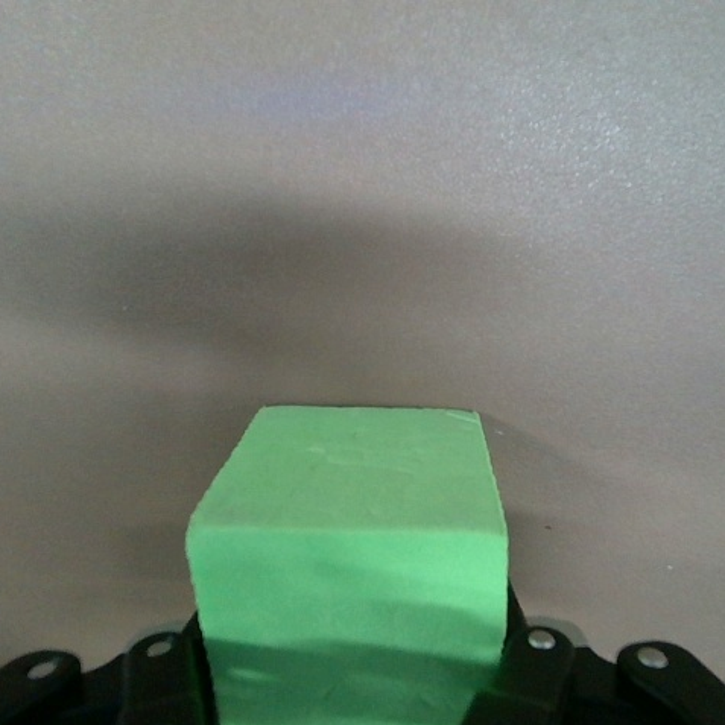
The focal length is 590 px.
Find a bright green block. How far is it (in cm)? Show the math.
Position in the image: (347, 535)
Endpoints: (190, 567), (506, 567)
Size in the image = 506 - 190 = 316 px
True size: about 5.8 cm
Depth = focal length * true size / size in the image = 590 * 5.8 / 316 = 10.8 cm
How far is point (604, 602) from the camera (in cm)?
17.4
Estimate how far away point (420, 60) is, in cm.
13.5
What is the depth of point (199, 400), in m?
0.161
